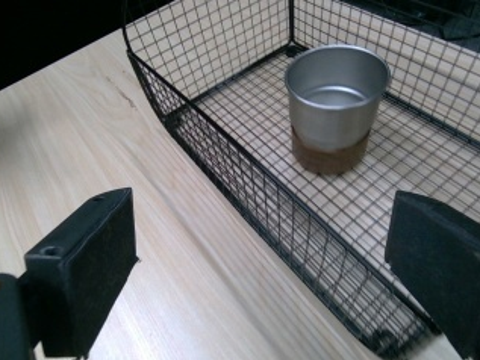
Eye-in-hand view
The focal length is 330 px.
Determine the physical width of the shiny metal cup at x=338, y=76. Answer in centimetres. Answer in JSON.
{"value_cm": 6.4}
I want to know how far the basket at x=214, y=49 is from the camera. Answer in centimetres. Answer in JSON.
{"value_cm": 45.7}
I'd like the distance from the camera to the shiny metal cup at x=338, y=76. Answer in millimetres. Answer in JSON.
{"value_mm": 292}
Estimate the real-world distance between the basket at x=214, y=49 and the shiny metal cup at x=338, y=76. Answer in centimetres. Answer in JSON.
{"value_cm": 22.2}
